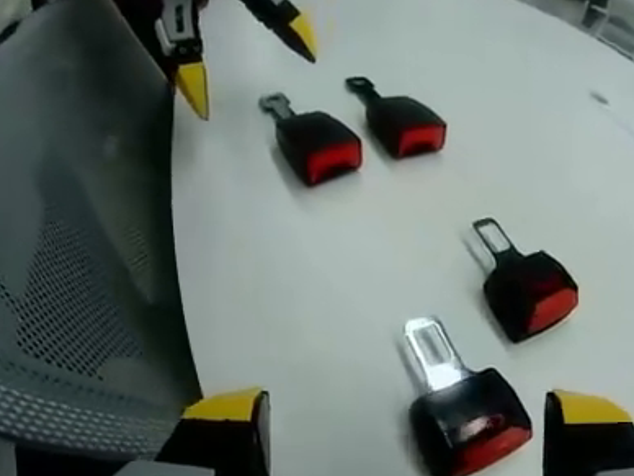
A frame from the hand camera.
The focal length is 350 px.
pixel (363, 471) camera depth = 5.6 inches
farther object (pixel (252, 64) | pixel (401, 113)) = Pixel (252, 64)
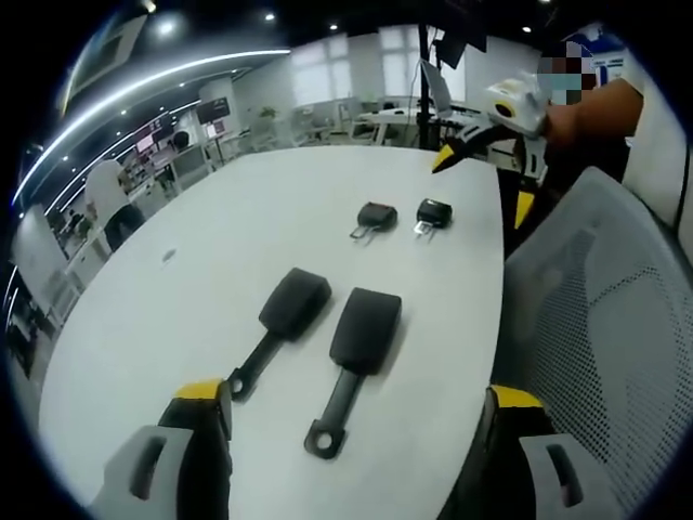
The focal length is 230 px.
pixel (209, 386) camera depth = 3.2 inches
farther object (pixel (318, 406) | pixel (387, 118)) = Pixel (387, 118)
